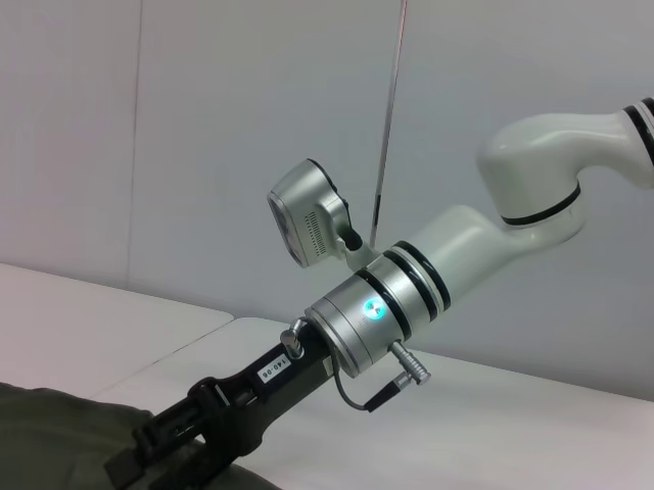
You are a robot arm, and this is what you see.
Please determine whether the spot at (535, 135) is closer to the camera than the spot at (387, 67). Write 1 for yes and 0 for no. 1
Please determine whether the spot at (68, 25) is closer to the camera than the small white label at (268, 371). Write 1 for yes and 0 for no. 0
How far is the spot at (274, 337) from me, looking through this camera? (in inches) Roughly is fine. Approximately 32 inches.
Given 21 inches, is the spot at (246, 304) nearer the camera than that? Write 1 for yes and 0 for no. 0
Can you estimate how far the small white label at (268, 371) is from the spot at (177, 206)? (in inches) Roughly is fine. About 21 inches.
